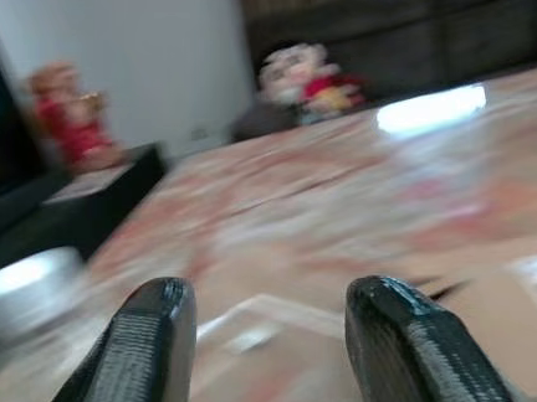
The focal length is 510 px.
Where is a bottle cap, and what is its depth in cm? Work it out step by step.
Position in the image: (20, 288)
Edge pixels: (10, 264), (42, 327)
Size in the image = √((42 − 10)² + (327 − 264)²) = 71 px
Physical size ≈ 2.4 cm
Depth = focal length × physical size ÷ size in the image = 510 × 2.4 ÷ 71 = 17.2 cm
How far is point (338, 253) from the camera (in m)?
0.43
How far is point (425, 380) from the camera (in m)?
0.06
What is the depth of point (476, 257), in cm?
35.3
